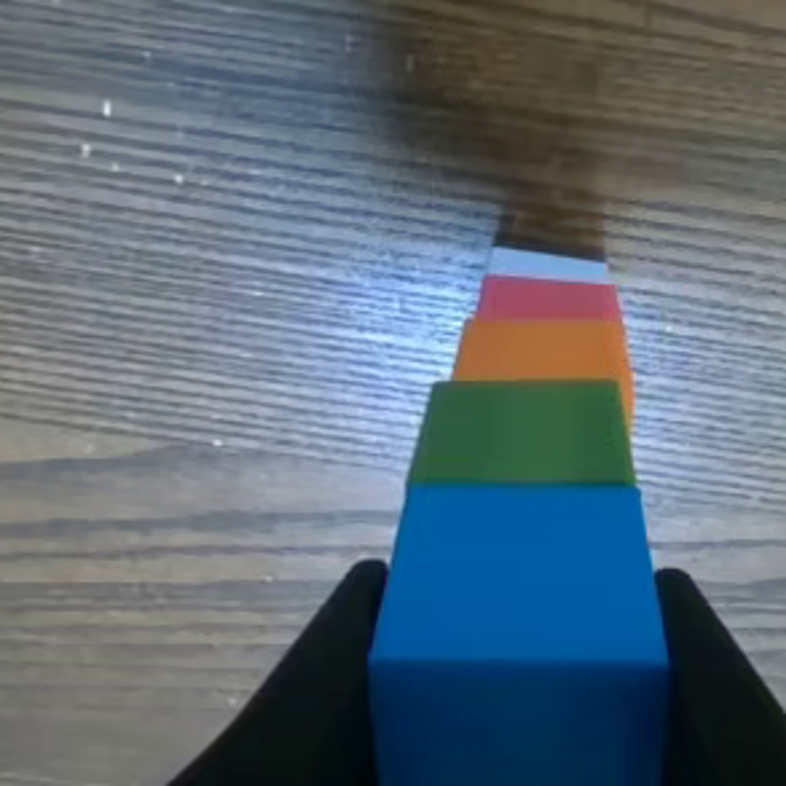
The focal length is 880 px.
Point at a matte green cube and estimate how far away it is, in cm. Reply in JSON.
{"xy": [513, 433], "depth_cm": 10.4}
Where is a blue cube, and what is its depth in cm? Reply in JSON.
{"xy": [521, 645], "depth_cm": 7.6}
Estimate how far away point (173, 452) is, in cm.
21.8
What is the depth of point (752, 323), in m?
0.201
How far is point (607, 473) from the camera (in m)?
0.097
